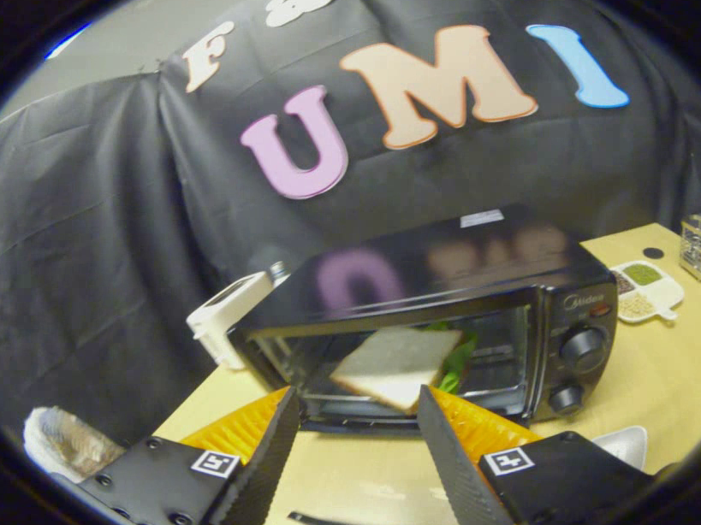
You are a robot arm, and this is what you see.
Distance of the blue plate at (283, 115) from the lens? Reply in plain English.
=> No blue plate in view, so I can't say.
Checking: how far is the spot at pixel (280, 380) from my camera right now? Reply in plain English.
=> The spot at pixel (280, 380) sits 26.8cm from the camera.
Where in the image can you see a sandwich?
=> (394, 363)
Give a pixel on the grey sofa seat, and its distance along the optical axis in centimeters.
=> I'd need a view that shows the grey sofa seat, and this one doesn't.
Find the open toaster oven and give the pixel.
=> (441, 319)
